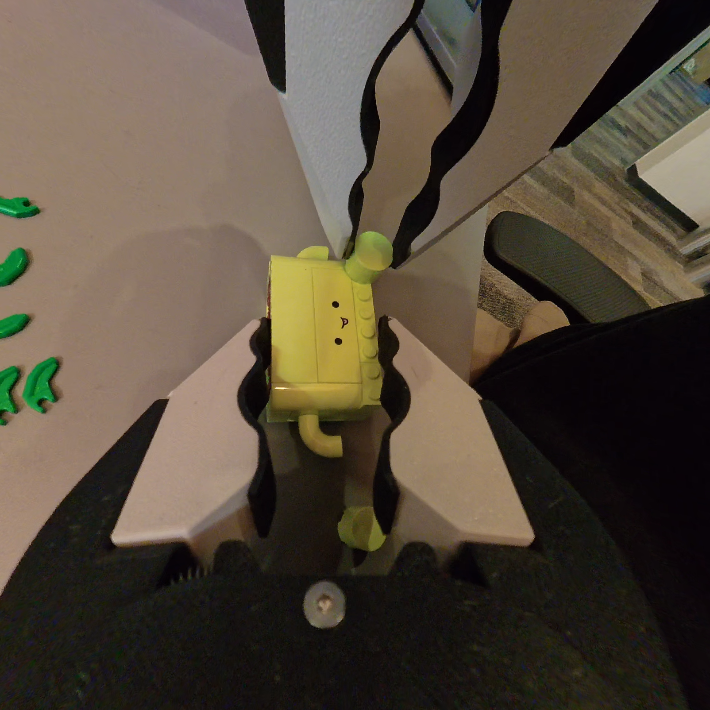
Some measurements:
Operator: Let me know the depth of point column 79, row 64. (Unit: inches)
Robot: About 6.6 in.
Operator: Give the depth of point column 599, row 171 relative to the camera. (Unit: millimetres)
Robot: It's about 2339 mm away.
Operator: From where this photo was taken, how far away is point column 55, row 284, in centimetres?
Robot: 12.8 cm, roughly.
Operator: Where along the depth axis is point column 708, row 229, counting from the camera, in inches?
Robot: 95.1 in or so.
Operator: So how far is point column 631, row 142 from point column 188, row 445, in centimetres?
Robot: Best guess: 379.8 cm.
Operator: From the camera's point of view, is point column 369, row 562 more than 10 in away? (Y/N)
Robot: N
